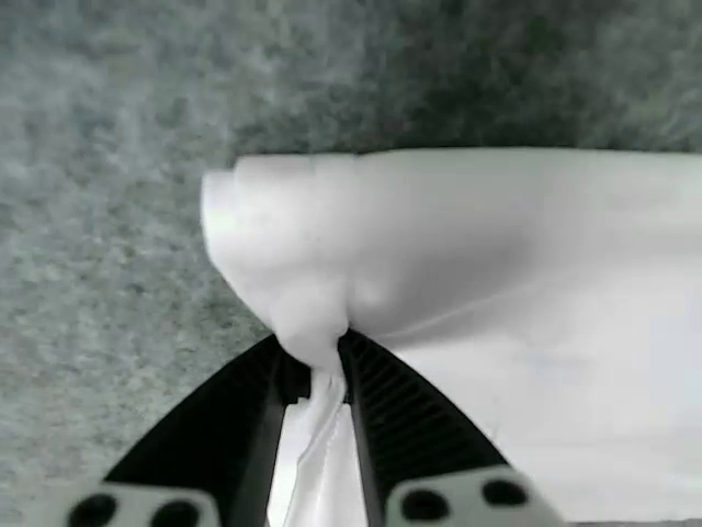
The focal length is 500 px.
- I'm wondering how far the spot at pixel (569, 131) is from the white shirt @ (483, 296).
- ~3.9 centimetres
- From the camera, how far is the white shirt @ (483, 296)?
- It's 10.9 centimetres away.
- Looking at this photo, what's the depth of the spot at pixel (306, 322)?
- Close to 11.1 centimetres.
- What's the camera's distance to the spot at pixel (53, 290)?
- It's about 10.4 centimetres away.
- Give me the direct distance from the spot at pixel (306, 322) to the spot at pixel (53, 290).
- I'd say 5.3 centimetres.
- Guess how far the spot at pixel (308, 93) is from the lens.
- I'd estimate 7.7 centimetres.
